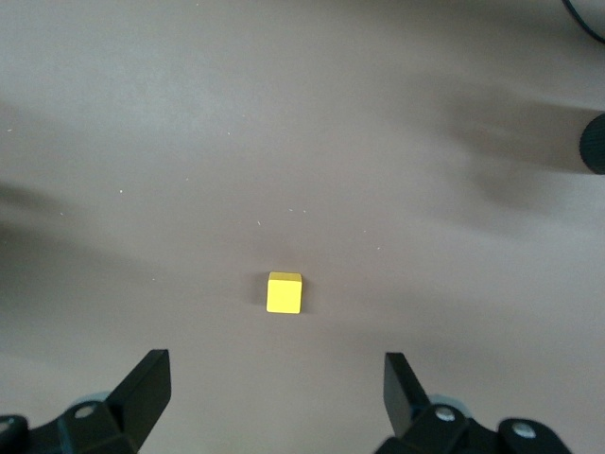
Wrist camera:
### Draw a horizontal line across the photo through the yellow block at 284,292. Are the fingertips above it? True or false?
False

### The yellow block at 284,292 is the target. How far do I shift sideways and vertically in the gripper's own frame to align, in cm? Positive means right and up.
[-1.6, -7.8]

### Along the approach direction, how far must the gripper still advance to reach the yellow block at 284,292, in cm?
37.1

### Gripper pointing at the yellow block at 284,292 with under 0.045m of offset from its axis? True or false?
False

